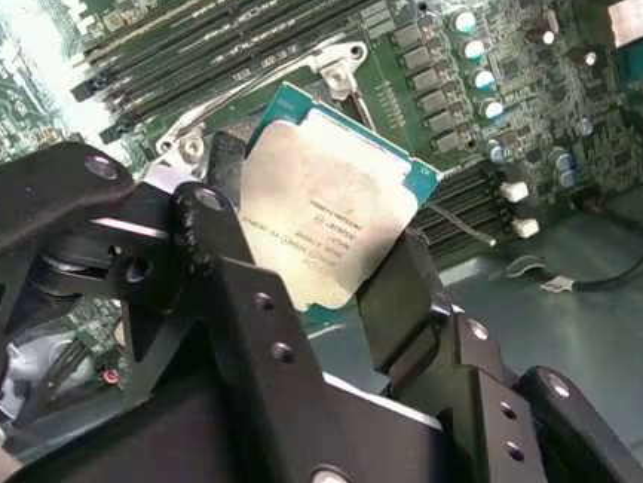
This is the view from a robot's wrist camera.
<question>From where this photo was taken, how far away is the spot at (121, 156)?</question>
<answer>about 26.7 cm</answer>
<question>Could you estimate how far the spot at (143, 73) is from the camera?</question>
<answer>about 24.9 cm</answer>
<question>Please compute the straight-line distance between the spot at (239, 482) and the spot at (272, 159).</question>
<answer>about 8.4 cm</answer>
<question>Given the spot at (367, 278) and the spot at (239, 482), return the one farther from the camera.</question>
<answer>the spot at (367, 278)</answer>
<question>Find the distance between the spot at (272, 159) and the camera.</question>
<answer>about 13.6 cm</answer>
<question>How far into the scene is the spot at (64, 338), counting from the camera?</question>
<answer>about 32.4 cm</answer>
